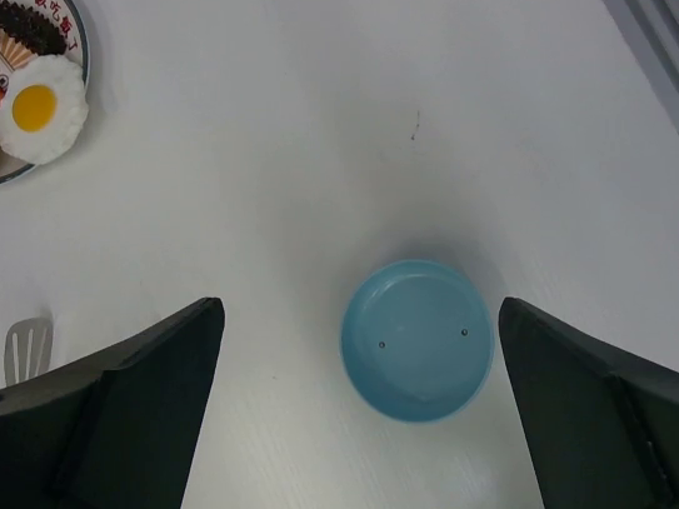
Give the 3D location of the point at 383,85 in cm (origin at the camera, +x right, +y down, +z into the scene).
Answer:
(3.5, -13.4, 38.5)

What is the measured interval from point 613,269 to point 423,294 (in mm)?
141

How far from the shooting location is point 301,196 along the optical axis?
0.389 metres

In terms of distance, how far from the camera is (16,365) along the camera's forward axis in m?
0.419

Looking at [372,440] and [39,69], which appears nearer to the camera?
[372,440]

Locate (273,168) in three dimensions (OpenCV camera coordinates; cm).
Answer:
(-5.3, -6.9, 39.5)

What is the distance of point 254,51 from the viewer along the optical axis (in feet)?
1.324

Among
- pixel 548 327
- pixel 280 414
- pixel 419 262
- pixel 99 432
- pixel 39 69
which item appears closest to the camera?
pixel 99 432

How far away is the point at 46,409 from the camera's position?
0.239 feet

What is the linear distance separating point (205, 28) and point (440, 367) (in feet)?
1.099

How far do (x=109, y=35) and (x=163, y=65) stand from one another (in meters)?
0.058

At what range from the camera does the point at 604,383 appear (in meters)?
0.084

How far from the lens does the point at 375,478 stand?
36.7 cm

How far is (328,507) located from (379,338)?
13.4cm

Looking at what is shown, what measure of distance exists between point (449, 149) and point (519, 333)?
0.870ft

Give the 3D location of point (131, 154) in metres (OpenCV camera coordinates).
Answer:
(-0.173, -0.084, 0.415)

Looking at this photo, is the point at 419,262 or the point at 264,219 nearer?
the point at 419,262

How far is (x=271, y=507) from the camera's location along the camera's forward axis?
37.9 centimetres

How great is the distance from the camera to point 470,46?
1.233 feet

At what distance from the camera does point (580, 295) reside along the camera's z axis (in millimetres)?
352

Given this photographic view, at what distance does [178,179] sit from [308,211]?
11.3 cm

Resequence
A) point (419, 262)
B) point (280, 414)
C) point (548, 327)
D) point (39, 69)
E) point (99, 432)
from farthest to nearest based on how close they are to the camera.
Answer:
point (39, 69) > point (280, 414) > point (419, 262) > point (548, 327) > point (99, 432)

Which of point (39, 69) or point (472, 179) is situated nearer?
point (472, 179)
